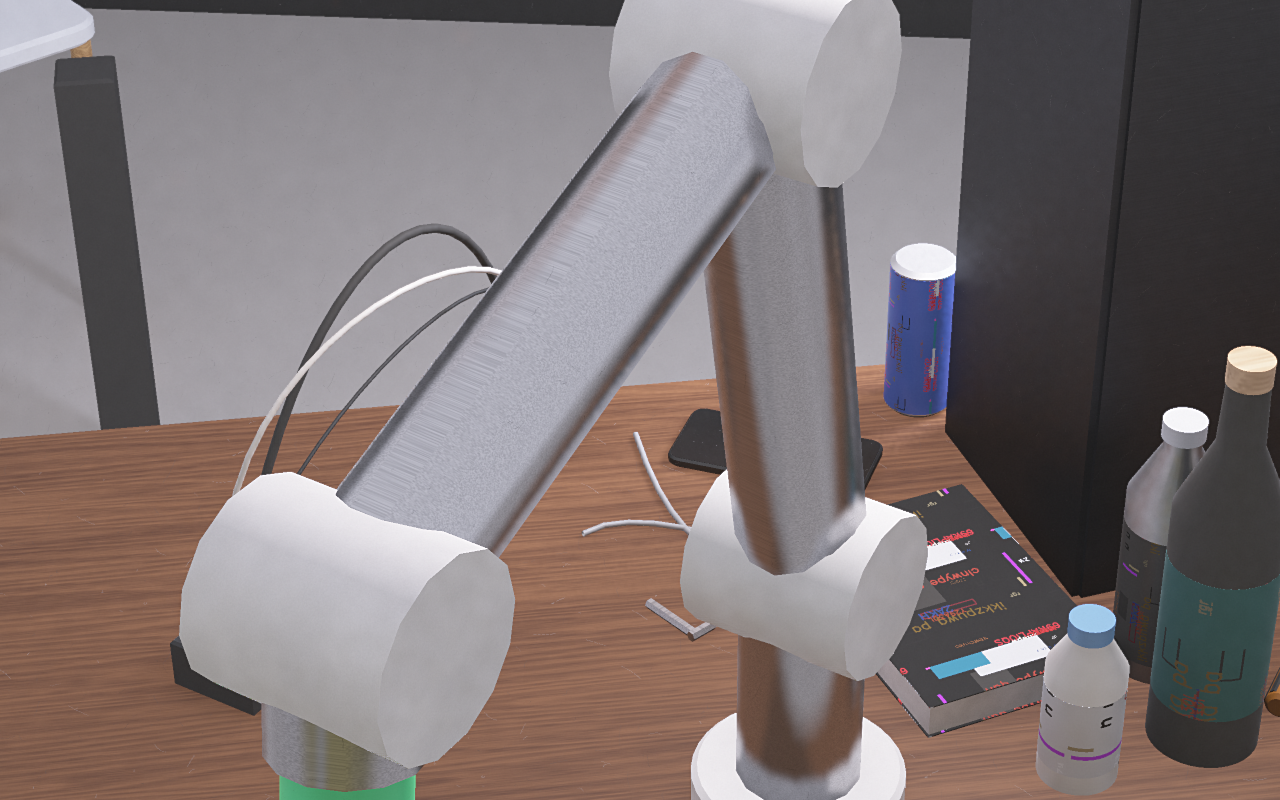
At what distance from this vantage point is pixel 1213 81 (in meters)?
1.803

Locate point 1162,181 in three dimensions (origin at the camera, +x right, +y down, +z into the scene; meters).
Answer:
(0.345, -0.144, 1.833)

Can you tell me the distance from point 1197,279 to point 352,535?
816 mm

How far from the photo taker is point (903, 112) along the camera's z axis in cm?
438.5

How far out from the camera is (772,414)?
1580 mm

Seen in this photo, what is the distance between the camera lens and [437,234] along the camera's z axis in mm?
4075

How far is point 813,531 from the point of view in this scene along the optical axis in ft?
5.392

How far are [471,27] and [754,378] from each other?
316.5 cm

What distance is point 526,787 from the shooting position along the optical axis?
72.68 inches

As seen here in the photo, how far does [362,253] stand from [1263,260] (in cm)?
229.1

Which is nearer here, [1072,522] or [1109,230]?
[1109,230]

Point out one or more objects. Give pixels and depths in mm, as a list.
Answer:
- bottle [1083,705]: 1794 mm
- can [919,329]: 2160 mm

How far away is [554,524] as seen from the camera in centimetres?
209.3

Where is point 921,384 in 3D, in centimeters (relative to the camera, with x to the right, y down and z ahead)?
(22.2, -1.2, 218.8)

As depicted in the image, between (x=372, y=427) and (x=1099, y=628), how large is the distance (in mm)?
673

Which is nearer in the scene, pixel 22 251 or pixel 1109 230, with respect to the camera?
pixel 1109 230

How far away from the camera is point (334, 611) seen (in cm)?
124.5

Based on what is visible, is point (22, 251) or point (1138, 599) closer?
point (1138, 599)
